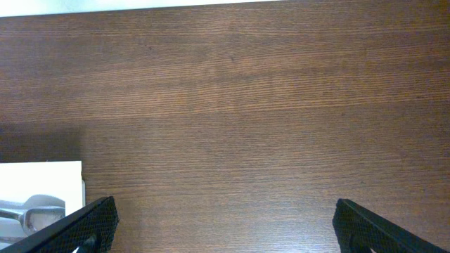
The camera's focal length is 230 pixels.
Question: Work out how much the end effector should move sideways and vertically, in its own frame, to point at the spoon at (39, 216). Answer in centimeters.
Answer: Move 23 cm left and 15 cm down.

